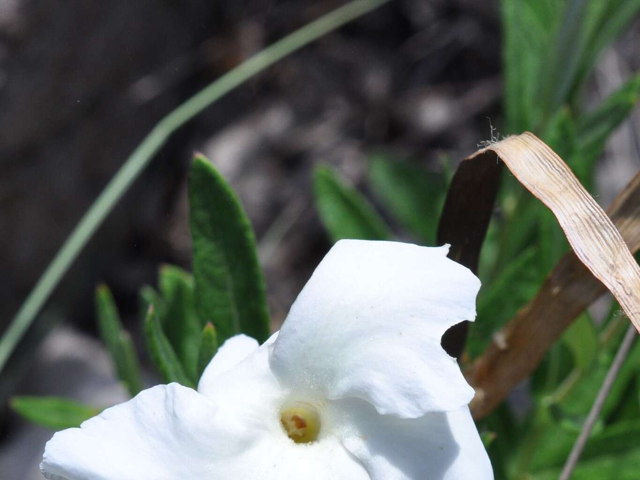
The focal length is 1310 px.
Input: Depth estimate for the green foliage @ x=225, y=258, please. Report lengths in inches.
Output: 8.3 inches, roughly.
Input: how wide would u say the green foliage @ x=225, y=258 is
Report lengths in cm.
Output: Just about 1.0 centimeters.
